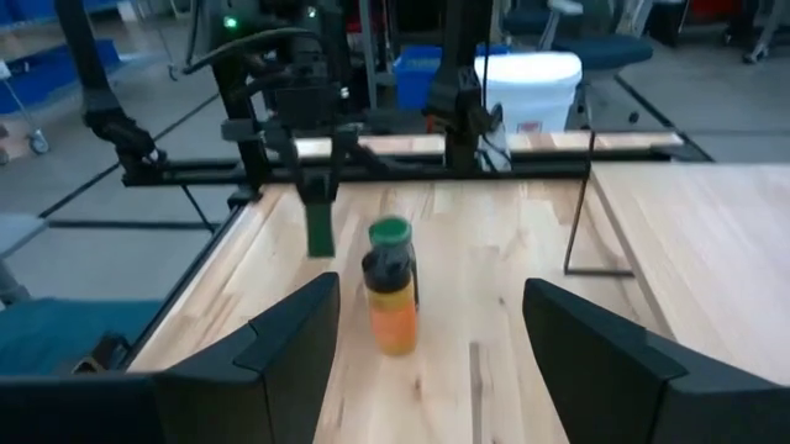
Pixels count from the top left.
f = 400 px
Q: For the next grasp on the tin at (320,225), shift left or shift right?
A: Left
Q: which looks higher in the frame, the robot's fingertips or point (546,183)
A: Point (546,183)
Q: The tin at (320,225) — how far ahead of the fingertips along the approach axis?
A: 31.5 centimeters
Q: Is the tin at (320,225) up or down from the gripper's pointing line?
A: Down
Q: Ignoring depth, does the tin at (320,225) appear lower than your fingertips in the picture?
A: No
